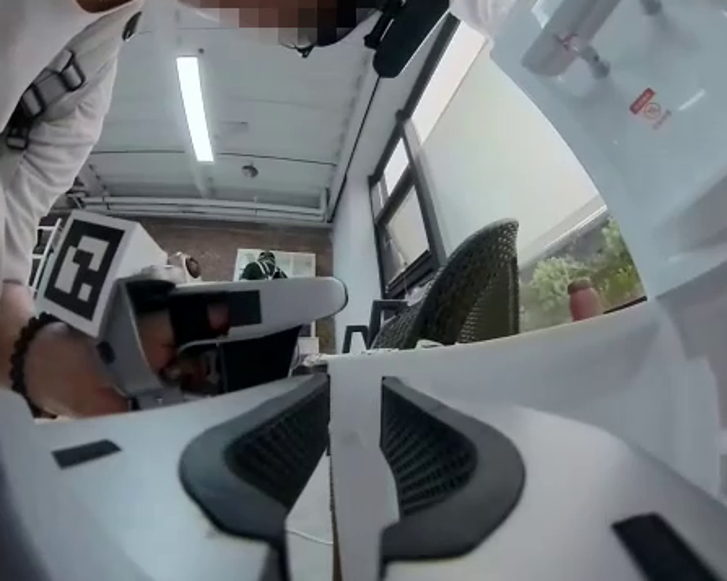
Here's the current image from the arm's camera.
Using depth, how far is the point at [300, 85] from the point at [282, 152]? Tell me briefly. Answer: approx 2.9 ft
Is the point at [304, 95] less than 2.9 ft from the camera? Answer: No.
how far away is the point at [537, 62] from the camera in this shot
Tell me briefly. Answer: 0.7 ft, roughly.
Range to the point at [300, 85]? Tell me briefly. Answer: 5.9 ft, roughly.
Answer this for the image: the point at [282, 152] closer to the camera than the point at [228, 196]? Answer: Yes.
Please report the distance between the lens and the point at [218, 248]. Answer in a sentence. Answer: That's 10.0 ft.
